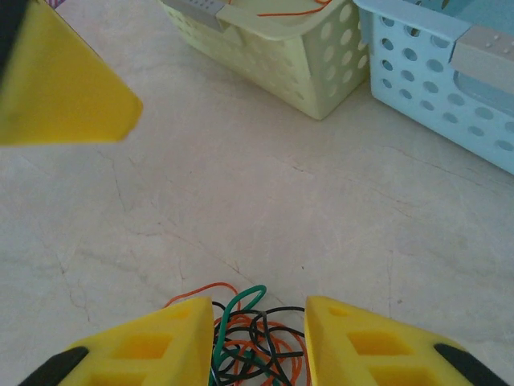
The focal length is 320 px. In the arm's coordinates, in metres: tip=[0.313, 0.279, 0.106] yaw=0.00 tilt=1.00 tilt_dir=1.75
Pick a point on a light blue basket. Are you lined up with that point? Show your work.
Light blue basket: at (467, 100)
Going straight down, the gripper lands at: (305, 338)
Offset right in the image ≈ 0.097 m
Offset up in the image ≈ 0.100 m
Image right, in the arm's axes = (cos(yaw), sin(yaw)) = (cos(0.00), sin(0.00)) = (1.000, 0.000)
Image up, in the arm's axes = (-sin(yaw), cos(yaw)) = (0.000, 1.000)
Move = offset right × image right + offset up × image up = 0.097 × (1.000, 0.000) + 0.100 × (0.000, 1.000) = (0.097, 0.100) m
Goal = tip + move = (0.313, 0.279) + (0.097, 0.100) = (0.410, 0.379) m
Length of the move = √(0.097² + 0.100²) = 0.139 m
Lined up (within 0.02 m)? 0.139 ≥ 0.02, so no
